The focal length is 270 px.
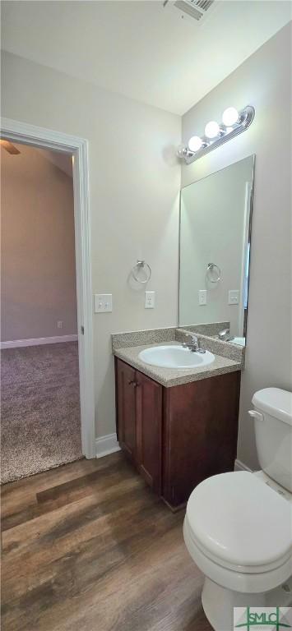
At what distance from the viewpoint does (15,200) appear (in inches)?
171

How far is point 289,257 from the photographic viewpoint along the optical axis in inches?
51.6

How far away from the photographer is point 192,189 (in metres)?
1.96

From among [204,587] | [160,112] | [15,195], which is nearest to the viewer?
[204,587]

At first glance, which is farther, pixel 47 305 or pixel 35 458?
pixel 47 305

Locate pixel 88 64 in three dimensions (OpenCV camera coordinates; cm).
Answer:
(-32, -140, 151)

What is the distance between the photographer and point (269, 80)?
1.35 metres

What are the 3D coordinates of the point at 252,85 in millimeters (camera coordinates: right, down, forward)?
(567, -1223, 1441)

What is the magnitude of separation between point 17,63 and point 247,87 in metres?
1.24

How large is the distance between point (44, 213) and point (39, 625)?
15.7 feet

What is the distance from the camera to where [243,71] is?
1492 millimetres

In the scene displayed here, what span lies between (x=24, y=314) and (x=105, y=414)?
3.29 metres

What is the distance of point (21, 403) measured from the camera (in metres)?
2.68

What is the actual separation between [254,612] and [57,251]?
4798mm

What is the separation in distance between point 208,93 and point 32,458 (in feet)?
8.90

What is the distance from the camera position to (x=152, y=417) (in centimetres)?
147

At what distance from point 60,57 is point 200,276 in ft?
4.90

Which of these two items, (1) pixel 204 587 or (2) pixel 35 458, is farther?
(2) pixel 35 458

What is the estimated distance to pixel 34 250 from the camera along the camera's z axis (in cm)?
458

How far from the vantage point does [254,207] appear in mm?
1478

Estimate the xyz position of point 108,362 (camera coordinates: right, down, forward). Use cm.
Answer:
(-26, 33, 190)

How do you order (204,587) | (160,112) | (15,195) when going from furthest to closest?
1. (15,195)
2. (160,112)
3. (204,587)

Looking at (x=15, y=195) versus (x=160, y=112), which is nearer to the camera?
(x=160, y=112)
